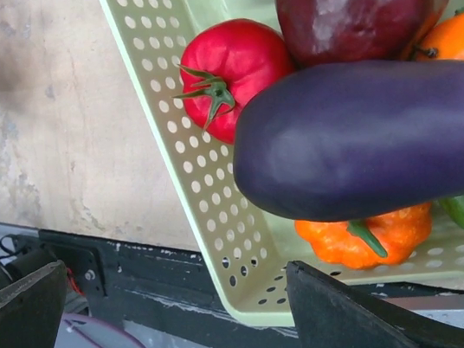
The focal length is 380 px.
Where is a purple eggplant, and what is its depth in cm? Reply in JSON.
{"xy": [371, 138], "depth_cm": 14.4}
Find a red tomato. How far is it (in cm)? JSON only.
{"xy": [236, 59], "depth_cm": 21.8}
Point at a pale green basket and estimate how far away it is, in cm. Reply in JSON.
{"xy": [248, 241], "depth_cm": 29.5}
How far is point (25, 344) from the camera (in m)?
0.108
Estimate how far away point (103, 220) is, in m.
0.458
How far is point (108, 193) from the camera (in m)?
0.434
